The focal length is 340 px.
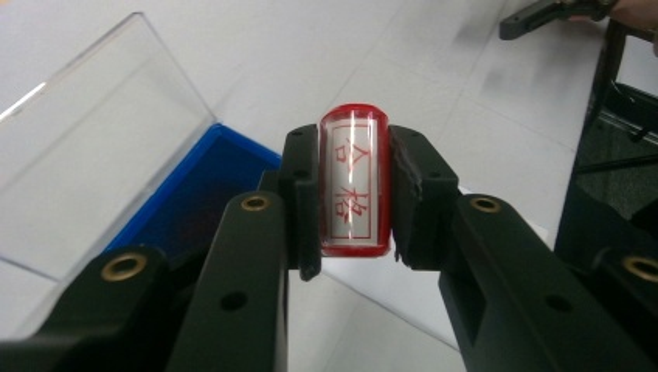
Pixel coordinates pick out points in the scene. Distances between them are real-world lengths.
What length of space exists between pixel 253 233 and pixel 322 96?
23.0 centimetres

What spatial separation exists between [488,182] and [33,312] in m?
0.315

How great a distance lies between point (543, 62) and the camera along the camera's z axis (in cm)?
33.2

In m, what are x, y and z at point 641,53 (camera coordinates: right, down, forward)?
(0.642, -0.270, 0.683)

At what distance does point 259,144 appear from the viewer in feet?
0.790

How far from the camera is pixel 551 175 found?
27.1 centimetres

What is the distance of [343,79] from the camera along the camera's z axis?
0.966 feet

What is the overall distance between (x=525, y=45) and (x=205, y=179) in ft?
1.104

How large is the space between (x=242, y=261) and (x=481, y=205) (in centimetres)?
5.7

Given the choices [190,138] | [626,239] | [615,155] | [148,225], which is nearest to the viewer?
[148,225]

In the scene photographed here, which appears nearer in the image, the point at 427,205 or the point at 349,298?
the point at 427,205

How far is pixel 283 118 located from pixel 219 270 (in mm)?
221

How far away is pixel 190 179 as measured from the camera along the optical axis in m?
0.225

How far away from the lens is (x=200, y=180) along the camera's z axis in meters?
0.226

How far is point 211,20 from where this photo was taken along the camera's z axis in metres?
0.311

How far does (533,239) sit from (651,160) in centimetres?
116.8

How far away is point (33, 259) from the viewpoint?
0.208m

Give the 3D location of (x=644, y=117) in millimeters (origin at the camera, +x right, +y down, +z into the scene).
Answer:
(623, -134, 655)

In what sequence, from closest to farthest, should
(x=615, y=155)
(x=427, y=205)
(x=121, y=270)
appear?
(x=121, y=270) → (x=427, y=205) → (x=615, y=155)

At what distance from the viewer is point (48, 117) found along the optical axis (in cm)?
25.1

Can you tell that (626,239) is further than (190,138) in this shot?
Yes

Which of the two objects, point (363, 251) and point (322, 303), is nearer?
point (363, 251)

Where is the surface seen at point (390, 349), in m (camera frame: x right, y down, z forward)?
(0.038, 0.100, 0.203)
